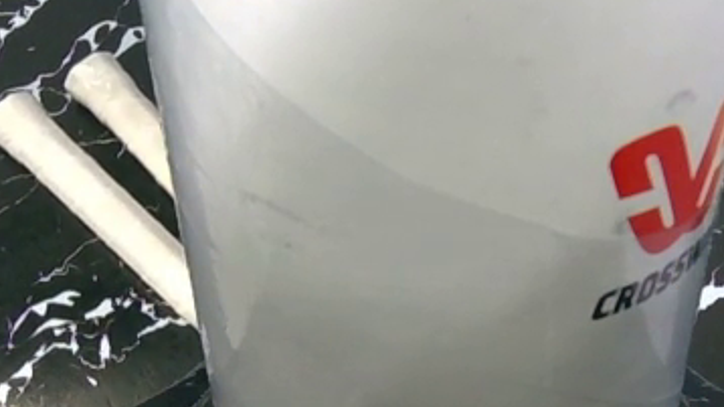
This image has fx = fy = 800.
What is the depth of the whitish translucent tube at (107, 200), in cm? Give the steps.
Physical size ≈ 2.5 cm
Endpoints: (85, 223), (121, 187)
Size in the image = sqrt((121 - 85)^2 + (223 - 187)^2) = 51 px
Depth = focal length * physical size / size in the image = 800 * 2.5 / 51 = 39.2 cm
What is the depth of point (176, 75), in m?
0.061
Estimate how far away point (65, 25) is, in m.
0.449
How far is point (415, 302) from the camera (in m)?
0.062
